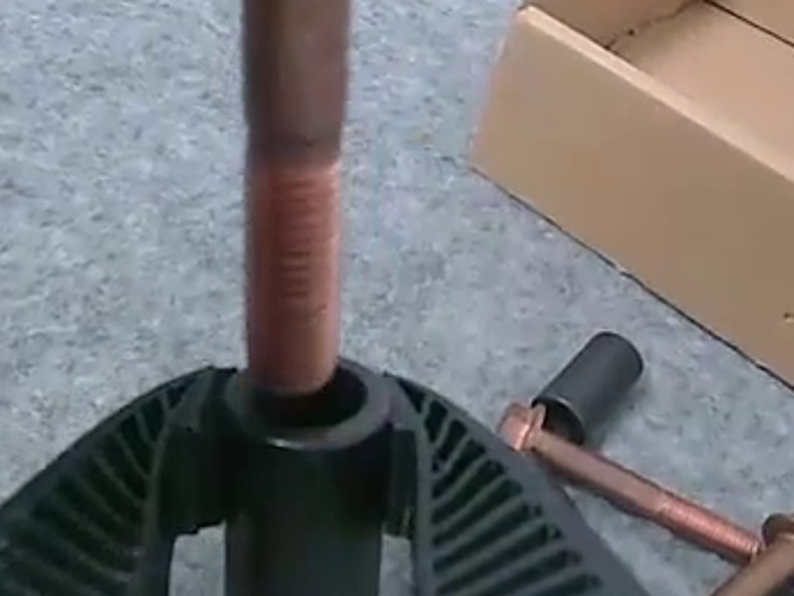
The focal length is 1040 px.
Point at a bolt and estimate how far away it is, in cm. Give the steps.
Pixel: (588, 470)
Opposite edges: (504, 415), (748, 558)
Size in pixels = √((748 - 504)² + (558 - 415)²) = 283 px
Actual size ≈ 7.3 cm
Depth = focal length × actual size / size in pixels = 1040 × 7.3 / 283 = 26.8 cm
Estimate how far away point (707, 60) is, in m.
0.44
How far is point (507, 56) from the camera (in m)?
0.33
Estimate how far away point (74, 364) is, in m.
0.29
